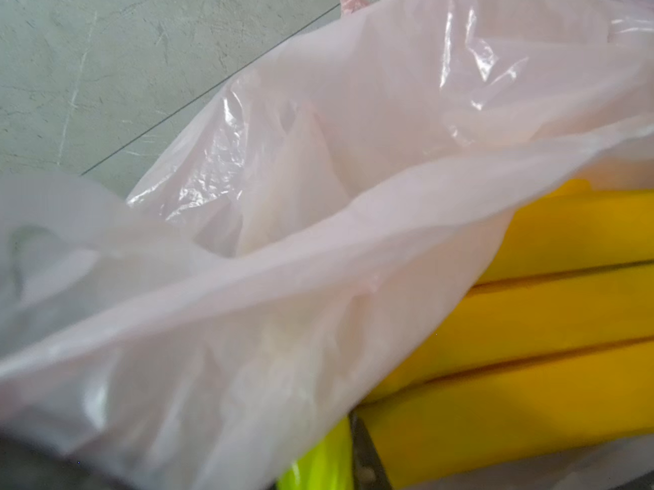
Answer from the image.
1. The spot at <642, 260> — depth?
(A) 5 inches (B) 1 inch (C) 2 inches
A
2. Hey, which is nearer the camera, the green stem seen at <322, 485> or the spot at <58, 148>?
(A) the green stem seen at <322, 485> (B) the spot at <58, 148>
A
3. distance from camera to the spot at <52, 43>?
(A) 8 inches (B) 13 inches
B
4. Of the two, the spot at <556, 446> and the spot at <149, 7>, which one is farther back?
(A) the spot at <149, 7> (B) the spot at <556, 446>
A
